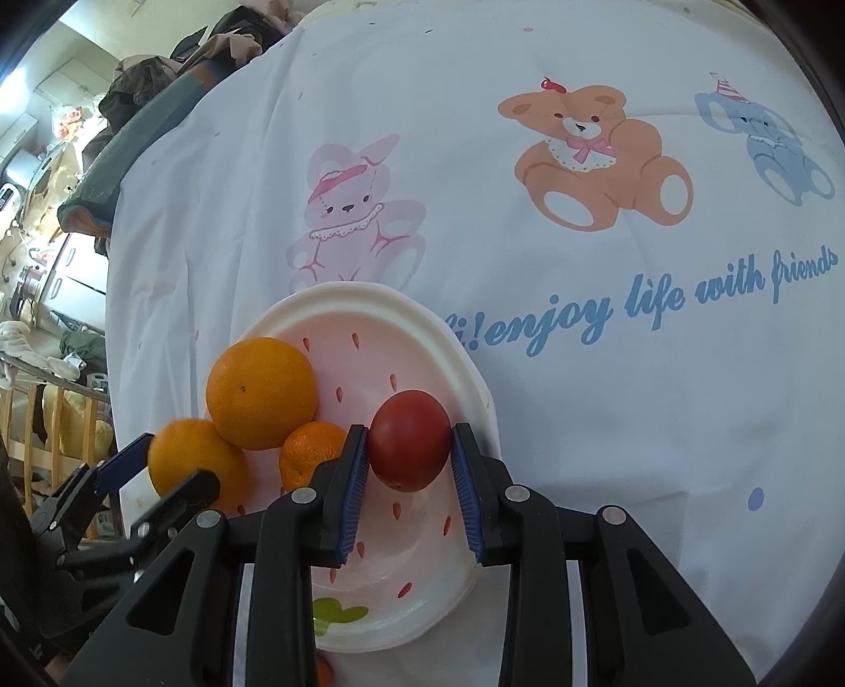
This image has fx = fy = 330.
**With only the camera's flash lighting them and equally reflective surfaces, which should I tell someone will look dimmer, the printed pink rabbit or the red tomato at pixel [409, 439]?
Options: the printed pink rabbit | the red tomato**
the printed pink rabbit

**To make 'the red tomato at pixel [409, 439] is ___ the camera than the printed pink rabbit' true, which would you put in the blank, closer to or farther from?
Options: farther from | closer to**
closer to

